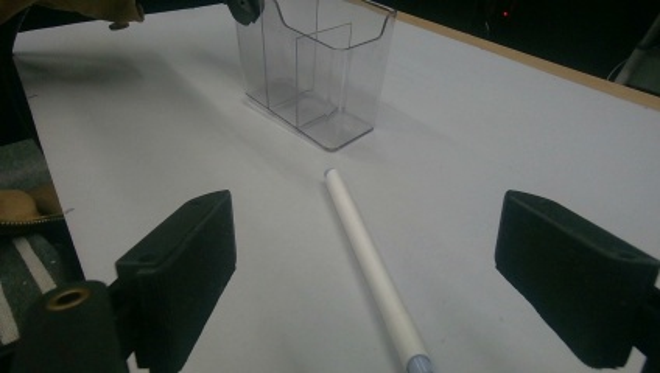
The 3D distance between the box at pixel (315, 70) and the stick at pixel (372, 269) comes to 146 mm.
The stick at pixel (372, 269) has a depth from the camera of 190 mm.
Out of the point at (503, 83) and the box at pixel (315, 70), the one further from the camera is the point at (503, 83).
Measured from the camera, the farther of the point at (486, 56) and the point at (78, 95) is the point at (486, 56).
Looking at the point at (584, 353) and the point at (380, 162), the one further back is the point at (380, 162).
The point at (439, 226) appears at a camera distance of 228 mm.
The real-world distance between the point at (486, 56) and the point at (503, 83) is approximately 80 mm.
